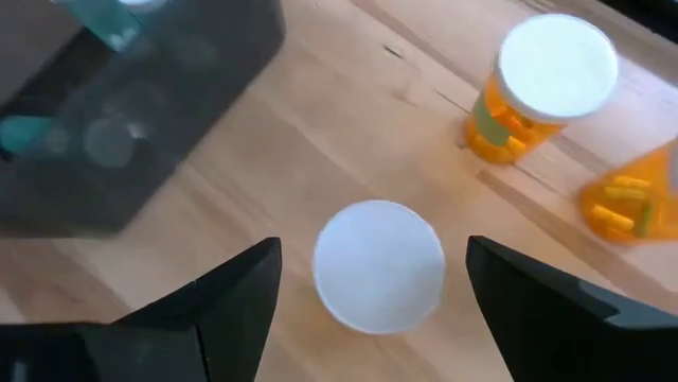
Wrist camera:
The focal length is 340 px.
In standard image coordinates, where y grows downward, which of the bottle at [627, 200] or the white lid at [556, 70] has the smaller y value?
The white lid
Would a gripper entering from the right border of the photo reach the white lid sooner than one entering from the left border?
Yes
From the middle of the image, which direction, left or right, should a sideways sweep go so that it reaches the border having never met the white lid?
Left
